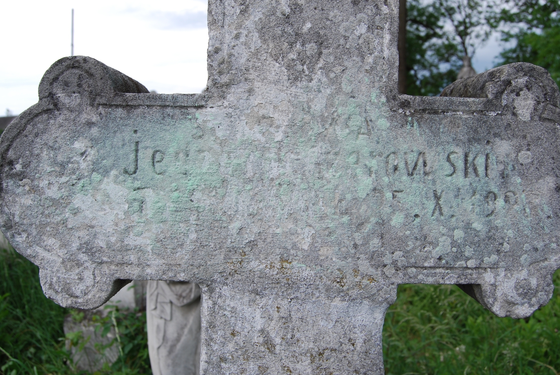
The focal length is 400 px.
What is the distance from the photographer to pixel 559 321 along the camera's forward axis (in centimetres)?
269

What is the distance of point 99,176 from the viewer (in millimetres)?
1298

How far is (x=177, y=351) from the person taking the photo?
1.83 meters

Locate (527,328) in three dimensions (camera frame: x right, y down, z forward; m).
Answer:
(1.55, 0.88, 2.55)

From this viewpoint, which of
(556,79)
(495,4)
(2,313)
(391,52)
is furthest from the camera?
(495,4)

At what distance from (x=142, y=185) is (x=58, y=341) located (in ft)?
7.04

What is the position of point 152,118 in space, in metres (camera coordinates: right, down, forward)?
(-0.41, -0.22, 1.29)

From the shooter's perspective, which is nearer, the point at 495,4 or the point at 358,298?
the point at 358,298

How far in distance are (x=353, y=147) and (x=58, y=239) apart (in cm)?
101

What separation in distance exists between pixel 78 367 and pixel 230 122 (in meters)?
2.19

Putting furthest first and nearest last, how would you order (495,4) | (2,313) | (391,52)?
1. (495,4)
2. (2,313)
3. (391,52)

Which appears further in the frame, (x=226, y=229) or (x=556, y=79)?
(x=556, y=79)

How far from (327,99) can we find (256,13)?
0.36 metres

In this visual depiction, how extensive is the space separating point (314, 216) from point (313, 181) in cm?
11

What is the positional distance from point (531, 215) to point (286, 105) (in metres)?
0.89

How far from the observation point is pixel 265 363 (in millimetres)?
1369

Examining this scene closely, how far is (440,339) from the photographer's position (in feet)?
8.58

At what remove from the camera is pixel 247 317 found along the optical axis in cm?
136

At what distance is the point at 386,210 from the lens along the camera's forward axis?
4.34 feet

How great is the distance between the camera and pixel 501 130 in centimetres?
131

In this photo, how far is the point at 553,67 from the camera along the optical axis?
917 centimetres

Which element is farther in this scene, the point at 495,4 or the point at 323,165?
the point at 495,4

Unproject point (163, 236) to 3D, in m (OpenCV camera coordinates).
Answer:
(-0.38, 0.16, 1.32)
